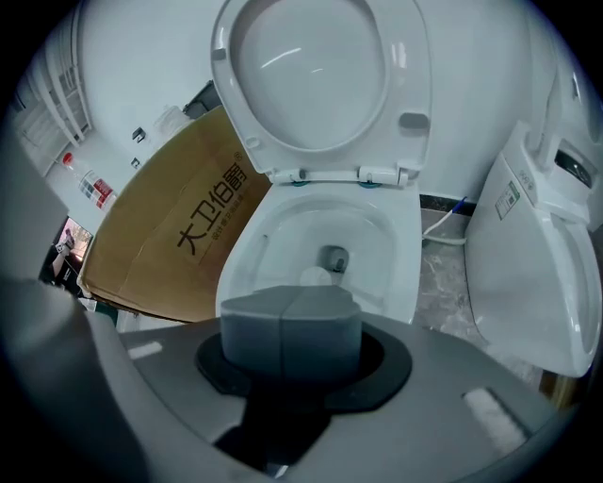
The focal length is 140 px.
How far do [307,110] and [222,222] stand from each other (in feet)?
1.358

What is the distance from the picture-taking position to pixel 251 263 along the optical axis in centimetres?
31.2

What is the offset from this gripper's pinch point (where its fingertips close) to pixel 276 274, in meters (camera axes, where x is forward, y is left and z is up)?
(0.257, 0.063, -0.037)

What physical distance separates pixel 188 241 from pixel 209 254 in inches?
3.25

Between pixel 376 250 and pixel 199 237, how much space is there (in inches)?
19.27

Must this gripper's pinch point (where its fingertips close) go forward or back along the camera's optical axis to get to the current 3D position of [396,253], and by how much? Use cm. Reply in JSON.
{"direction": "forward", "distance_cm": 8.1}

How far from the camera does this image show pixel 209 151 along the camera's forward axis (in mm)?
356

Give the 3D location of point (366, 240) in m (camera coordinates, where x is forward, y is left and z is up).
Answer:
(0.318, -0.148, -0.001)

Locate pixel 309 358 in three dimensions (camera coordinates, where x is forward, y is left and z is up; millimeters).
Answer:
(50, -3, -51)

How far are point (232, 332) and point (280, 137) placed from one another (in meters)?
0.306

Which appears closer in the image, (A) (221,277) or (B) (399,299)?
(B) (399,299)

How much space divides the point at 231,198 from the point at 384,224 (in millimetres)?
478

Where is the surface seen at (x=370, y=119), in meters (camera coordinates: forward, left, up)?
(0.155, -0.096, 0.171)

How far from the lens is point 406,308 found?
14.5cm

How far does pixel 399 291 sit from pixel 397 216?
12.4 cm

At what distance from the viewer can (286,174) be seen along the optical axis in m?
0.311

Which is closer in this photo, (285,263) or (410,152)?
(410,152)

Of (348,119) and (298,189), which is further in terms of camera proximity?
(298,189)

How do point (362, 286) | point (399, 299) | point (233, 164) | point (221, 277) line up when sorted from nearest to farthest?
point (399, 299) → point (221, 277) → point (362, 286) → point (233, 164)

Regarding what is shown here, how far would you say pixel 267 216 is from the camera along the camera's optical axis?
0.333 meters

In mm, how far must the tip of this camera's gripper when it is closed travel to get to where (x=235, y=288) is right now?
210

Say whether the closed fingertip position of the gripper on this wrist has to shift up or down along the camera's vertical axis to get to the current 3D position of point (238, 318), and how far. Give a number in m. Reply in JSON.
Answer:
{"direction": "up", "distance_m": 0.020}

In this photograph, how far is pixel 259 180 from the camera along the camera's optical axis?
0.561 m

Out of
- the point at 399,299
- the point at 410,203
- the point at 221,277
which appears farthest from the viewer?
the point at 221,277

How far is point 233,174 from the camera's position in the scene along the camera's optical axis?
1.477 ft

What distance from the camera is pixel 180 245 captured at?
337 millimetres

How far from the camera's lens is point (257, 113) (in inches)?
8.33
